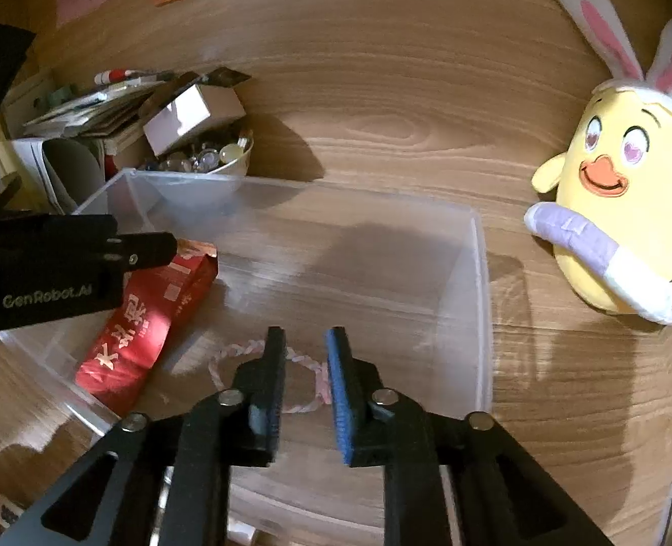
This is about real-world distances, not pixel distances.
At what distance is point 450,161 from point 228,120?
215 mm

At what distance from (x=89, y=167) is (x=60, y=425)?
0.218 metres

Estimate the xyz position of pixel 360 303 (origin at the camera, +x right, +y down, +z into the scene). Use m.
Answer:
(0.016, 0.020, 0.209)

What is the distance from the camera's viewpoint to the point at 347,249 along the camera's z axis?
19.9cm

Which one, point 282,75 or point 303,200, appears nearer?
point 303,200

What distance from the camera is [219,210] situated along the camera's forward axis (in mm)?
202

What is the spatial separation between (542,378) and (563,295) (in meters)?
0.083

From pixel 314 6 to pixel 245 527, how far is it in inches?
14.05

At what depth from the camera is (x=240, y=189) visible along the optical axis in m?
0.183

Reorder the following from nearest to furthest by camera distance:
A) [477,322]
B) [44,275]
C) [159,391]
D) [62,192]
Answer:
[44,275] → [477,322] → [159,391] → [62,192]

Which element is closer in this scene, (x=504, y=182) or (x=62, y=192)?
(x=62, y=192)

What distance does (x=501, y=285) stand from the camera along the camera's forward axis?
21.7 cm

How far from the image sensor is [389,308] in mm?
205

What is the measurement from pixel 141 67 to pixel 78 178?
0.513ft

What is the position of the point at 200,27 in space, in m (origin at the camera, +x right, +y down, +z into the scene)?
(-0.124, -0.238, 0.212)

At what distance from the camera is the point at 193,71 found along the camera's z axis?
0.225m

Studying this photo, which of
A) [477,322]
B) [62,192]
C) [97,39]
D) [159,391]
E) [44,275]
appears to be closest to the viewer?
[44,275]

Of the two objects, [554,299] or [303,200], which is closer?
[303,200]

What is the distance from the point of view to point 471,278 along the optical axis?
0.135 meters

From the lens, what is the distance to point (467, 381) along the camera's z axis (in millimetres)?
107

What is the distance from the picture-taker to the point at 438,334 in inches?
7.42

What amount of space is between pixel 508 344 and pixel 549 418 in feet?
0.196

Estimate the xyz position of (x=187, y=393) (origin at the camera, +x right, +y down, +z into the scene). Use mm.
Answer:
(-84, 71, 157)
